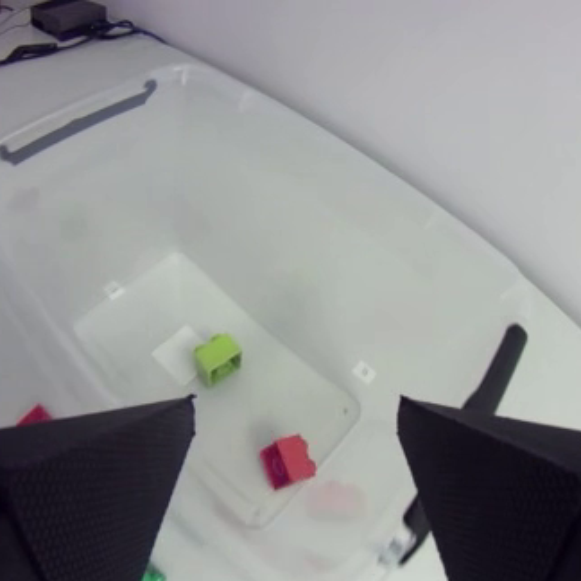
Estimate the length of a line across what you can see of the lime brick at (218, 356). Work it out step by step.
Physical size ~ 3.8 cm
Opposite edges: (196, 371), (238, 344)
Apparent size = sqrt((238 - 196)**2 + (371 - 344)**2) = 50 px
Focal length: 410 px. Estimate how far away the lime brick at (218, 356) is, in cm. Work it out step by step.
Depth = focal length * physical size / apparent size = 410 * 3.8 / 50 = 31.2 cm
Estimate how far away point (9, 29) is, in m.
0.665
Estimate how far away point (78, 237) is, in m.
0.272
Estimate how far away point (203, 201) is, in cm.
31.4
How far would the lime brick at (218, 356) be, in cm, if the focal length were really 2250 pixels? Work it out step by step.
Depth = focal length * physical size / apparent size = 2250 * 3.8 / 50 = 171.0 cm
